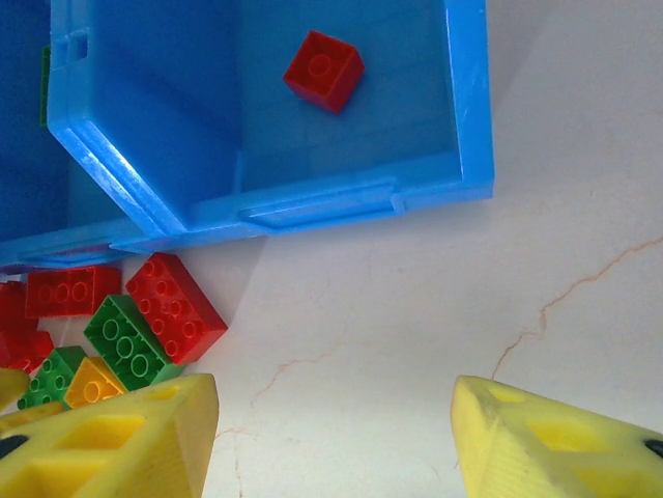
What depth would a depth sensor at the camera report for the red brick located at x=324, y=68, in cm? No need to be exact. about 23cm
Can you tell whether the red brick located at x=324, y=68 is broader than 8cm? no
